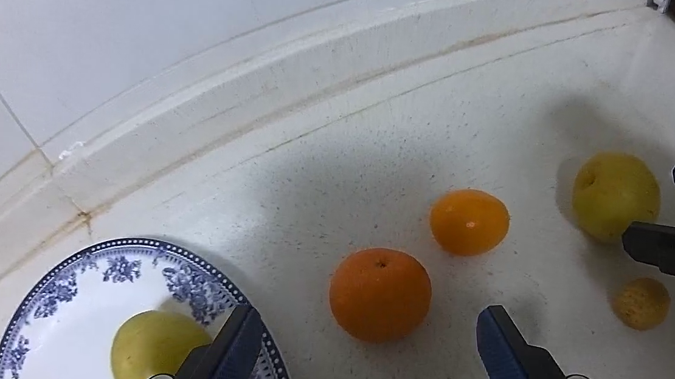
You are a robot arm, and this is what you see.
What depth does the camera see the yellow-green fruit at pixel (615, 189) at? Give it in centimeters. 14.2 cm
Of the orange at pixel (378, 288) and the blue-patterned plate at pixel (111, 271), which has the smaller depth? the orange
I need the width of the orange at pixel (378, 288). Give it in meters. 0.038 m
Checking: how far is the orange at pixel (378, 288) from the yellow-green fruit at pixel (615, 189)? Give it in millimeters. 114 mm
